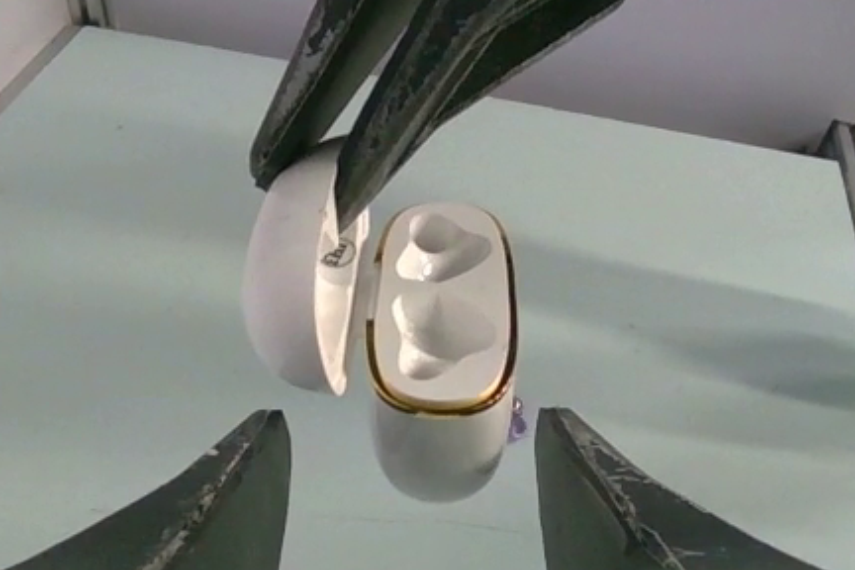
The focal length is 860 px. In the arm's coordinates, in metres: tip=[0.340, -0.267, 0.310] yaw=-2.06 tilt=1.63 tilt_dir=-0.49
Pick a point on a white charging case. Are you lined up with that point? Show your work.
White charging case: at (434, 303)
Spot straight below the gripper: (410, 428)
Gap right in the image ≈ 0.003 m
Gap up in the image ≈ 0.007 m
Image right, in the arm's axes = (cos(yaw), sin(yaw)) = (cos(-2.06), sin(-2.06)) = (-0.470, -0.883)
Image up, in the arm's axes = (-sin(yaw), cos(yaw)) = (0.883, -0.470)
Move = gap right · image right + gap up · image up = 0.003 · (-0.470, -0.883) + 0.007 · (0.883, -0.470) = (0.005, -0.006) m
New position = tip + move = (0.340, -0.267) + (0.005, -0.006) = (0.345, -0.273) m
Distance to move = √(0.005² + (-0.006)²) = 0.008 m
Lined up (within 0.02 m)? 0.008 < 0.02, so yes
